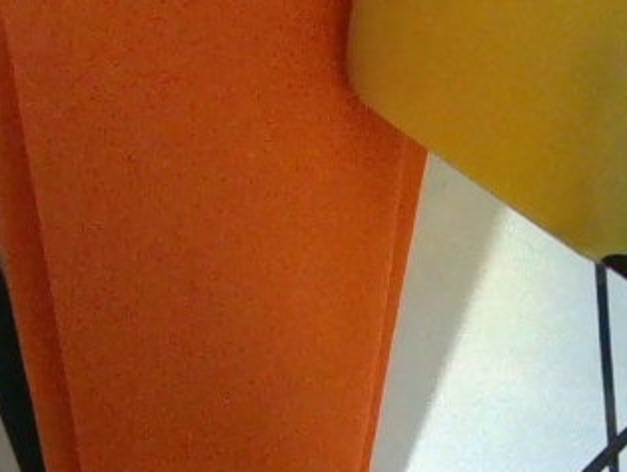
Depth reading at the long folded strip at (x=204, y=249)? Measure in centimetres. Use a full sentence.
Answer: The long folded strip at (x=204, y=249) sits 7.7 cm from the camera.
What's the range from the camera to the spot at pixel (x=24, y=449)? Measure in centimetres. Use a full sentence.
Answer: From where the picture was taken, the spot at pixel (x=24, y=449) is about 6.6 cm away.
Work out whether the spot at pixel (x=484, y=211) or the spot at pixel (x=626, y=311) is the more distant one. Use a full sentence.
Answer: Ranking the spot at pixel (x=484, y=211) and the spot at pixel (x=626, y=311) by depth, the farther comes out as the spot at pixel (x=626, y=311).
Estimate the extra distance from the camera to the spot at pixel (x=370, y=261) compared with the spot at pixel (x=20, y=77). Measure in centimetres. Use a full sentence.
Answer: Measured from the camera, the spot at pixel (x=370, y=261) sits behind the spot at pixel (x=20, y=77) by 2.8 cm.
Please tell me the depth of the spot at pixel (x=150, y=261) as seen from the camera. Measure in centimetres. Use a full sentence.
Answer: The estimated depth of the spot at pixel (x=150, y=261) from the camera is 7.3 cm.
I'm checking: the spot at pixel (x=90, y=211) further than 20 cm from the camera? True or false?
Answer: False
